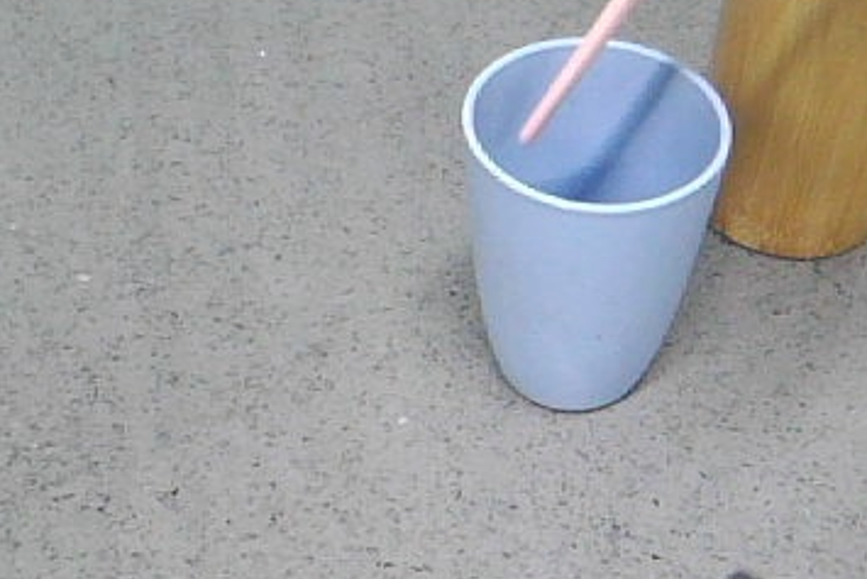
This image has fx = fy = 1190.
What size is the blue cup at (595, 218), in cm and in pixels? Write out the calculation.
Actual size ≈ 11.2 cm
Edges: (595, 62), (595, 406)
Size in pixels = 406 − 62 = 344 px
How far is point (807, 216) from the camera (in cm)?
45.4
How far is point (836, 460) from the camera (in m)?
0.41
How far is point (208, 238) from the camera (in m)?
0.46
